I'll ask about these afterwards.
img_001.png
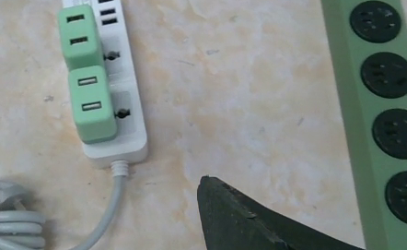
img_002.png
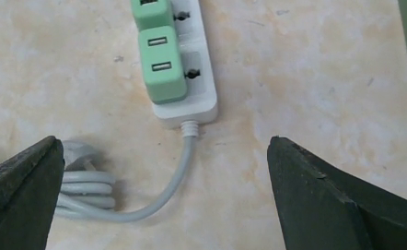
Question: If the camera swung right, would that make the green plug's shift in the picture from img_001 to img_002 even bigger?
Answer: No.

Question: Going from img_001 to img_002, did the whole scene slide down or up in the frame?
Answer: Up.

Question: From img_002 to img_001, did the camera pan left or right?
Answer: Right.

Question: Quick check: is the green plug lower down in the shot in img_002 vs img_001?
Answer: No.

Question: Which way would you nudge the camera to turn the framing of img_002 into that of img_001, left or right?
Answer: Right.

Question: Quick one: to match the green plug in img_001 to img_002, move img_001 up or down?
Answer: Up.

